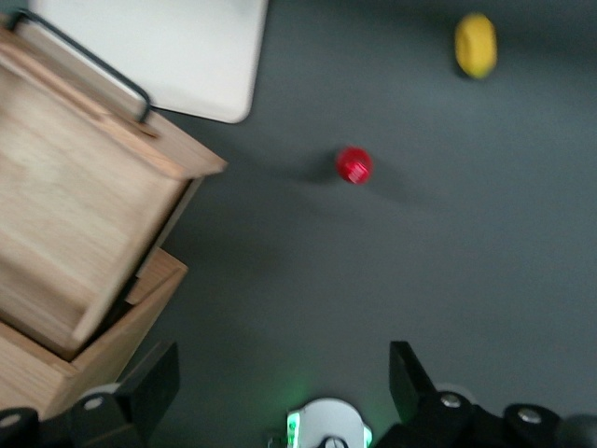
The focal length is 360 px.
depth at point (x=249, y=182) (cm):
65.8
distance camera to point (x=256, y=336) (cm):
74.3
closer one (point (x=53, y=331), point (x=506, y=392)):
point (x=53, y=331)
point (x=134, y=197) vs point (x=327, y=316) closest:
point (x=134, y=197)
camera-to-point (x=58, y=323) distance (cm):
42.2
Distance (point (x=249, y=182), point (x=327, y=316)) (cm):
30.8
point (x=256, y=336) / point (x=53, y=331) distance (cm):
39.5
